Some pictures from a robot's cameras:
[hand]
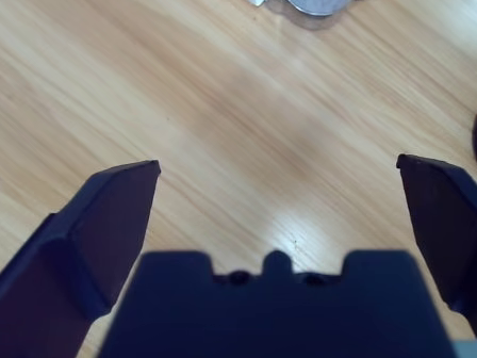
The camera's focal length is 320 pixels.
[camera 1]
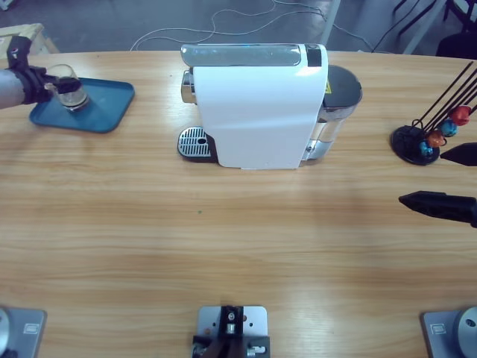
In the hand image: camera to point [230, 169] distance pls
29.4 cm
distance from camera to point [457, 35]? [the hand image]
28.2 cm
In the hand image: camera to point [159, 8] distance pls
30.6 cm
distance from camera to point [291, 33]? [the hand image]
29.5 cm
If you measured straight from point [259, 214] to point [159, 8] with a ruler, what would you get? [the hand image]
21.2 cm
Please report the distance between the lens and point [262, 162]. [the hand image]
29.2 cm
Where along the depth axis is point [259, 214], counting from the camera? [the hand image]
29.0 cm
